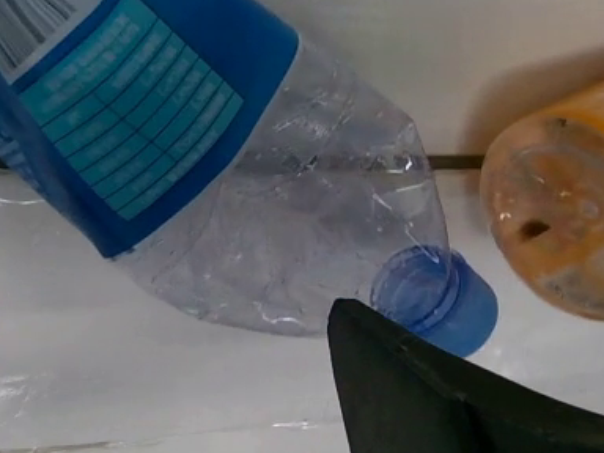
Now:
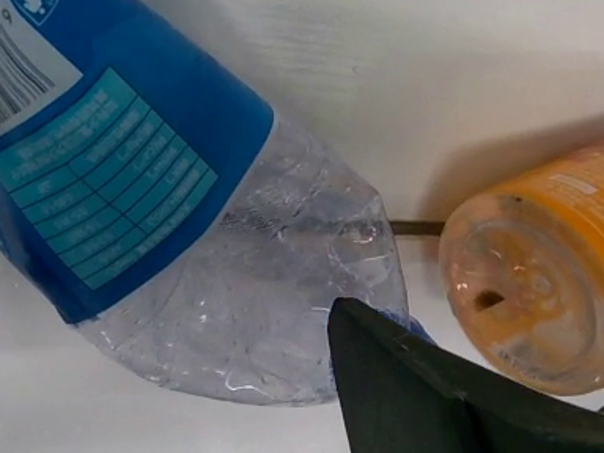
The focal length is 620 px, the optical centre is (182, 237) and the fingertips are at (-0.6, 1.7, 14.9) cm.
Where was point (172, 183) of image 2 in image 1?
[198, 108]
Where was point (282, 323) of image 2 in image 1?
[318, 255]
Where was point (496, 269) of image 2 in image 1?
[540, 197]
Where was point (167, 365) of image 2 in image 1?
[205, 298]
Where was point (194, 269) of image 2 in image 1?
[226, 201]
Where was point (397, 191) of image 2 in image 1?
[436, 124]
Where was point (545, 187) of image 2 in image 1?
[591, 107]
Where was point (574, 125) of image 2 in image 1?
out of view
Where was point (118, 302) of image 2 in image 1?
[152, 233]
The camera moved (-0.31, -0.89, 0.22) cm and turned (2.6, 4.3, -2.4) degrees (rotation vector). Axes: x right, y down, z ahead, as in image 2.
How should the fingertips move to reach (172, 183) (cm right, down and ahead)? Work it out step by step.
Match in image 1: (198, 108)
Lens distortion: small
Corrected for the turn = (198, 108) rotated by (-2.6, -4.3, 2.4) degrees = (156, 137)
Parallax in y = 137 − 183 = -46 px
Pixels from centre = 137 − 237 = -100 px
Depth = (focal length × move down − pixels from centre × move ahead) / parallax = (620 × (-0.89) − (-100) × 0.22) / (-46) = (-551.8 − (-22)) / (-46) = -529.8 / (-46) = 11.5 cm
Right of the camera = (x − centre x) × depth / focal length = (172 − 182) × 11.5 / 620 = -0.2 cm
Down from the camera = (y − centre y) × depth / focal length = (183 − 237) × 11.5 / 620 = -1.0 cm
From the fingertips = (right, down, depth) − fingertips = (-0.2, -1.0, 11.5) − (-0.6, 1.7, 14.9) = (0.4, -2.7, -3.4) cm
Between the fingers? no
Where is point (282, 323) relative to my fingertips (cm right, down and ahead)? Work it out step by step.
Match in image 1: (318, 255)
Lens distortion: small
Corrected for the turn = (318, 255) rotated by (-2.6, -4.3, 2.4) degrees = (269, 287)
Parallax in y = 287 − 323 = -36 px
Pixels from centre = 287 − 237 = 50 px
Depth = (focal length × move down − pixels from centre × move ahead) / parallax = (620 × (-0.89) − 50 × 0.22) / (-36) = (-551.8 − 11) / (-36) = -562.8 / (-36) = 15.6 cm
Right of the camera = (x − centre x) × depth / focal length = (282 − 182) × 15.6 / 620 = 2.5 cm
Down from the camera = (y − centre y) × depth / focal length = (323 − 237) × 15.6 / 620 = 2.2 cm
From the fingertips = (right, down, depth) − fingertips = (2.5, 2.2, 15.6) − (-0.6, 1.7, 14.9) = (3.1, 0.5, 0.7) cm
Between the fingers? maybe
